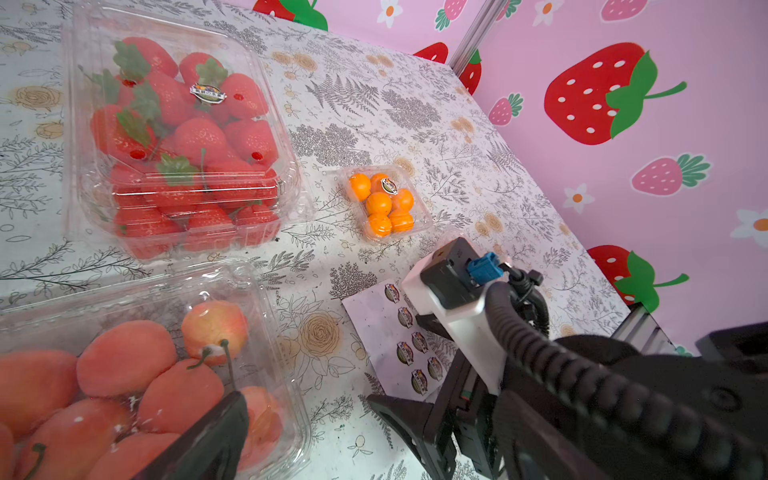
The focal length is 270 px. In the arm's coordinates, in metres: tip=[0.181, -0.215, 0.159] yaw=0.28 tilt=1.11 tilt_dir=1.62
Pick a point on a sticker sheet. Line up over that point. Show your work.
Sticker sheet: at (409, 369)
Going straight down, the gripper lands at: (294, 424)
Error right in the picture: about 0.106 m
Error up in the picture: about 0.046 m
Picture right, in the arm's axes = (cos(yaw), sin(yaw)) = (cos(0.28), sin(0.28)) = (0.961, 0.276)
Picture up, in the arm's axes = (-sin(yaw), cos(yaw)) = (-0.276, 0.961)
Move = error right * picture right + error up * picture up = 0.106 * (0.961, 0.276) + 0.046 * (-0.276, 0.961) = (0.089, 0.073) m
New position = tip + move = (0.181, -0.215) + (0.089, 0.073) = (0.270, -0.142) m
Length of the move = sqrt(0.089^2 + 0.073^2) = 0.115 m
Lined up before moving (within 0.02 m)? 0.115 >= 0.02, so no
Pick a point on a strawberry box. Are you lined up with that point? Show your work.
Strawberry box: at (182, 172)
Going straight down, the gripper lands at: (294, 424)
Error right in the picture: about -0.118 m
Error up in the picture: about 0.145 m
Picture right, in the arm's axes = (cos(yaw), sin(yaw)) = (cos(0.28), sin(0.28)) = (0.961, 0.276)
Picture up, in the arm's axes = (-sin(yaw), cos(yaw)) = (-0.276, 0.961)
Move = error right * picture right + error up * picture up = -0.118 * (0.961, 0.276) + 0.145 * (-0.276, 0.961) = (-0.153, 0.107) m
New position = tip + move = (0.181, -0.215) + (-0.153, 0.107) = (0.028, -0.108) m
Length of the move = sqrt((-0.153)^2 + 0.107^2) = 0.187 m
Lined up (within 0.02 m)? 0.187 >= 0.02, so no
